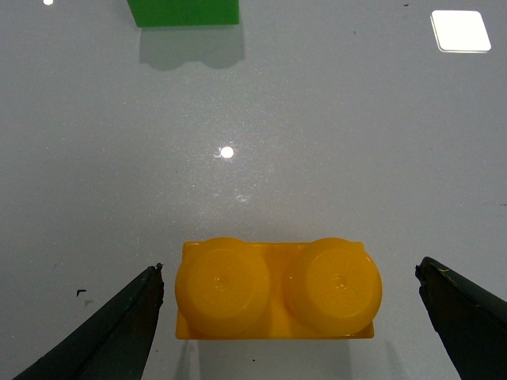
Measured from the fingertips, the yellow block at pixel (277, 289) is 1.2 centimeters away.
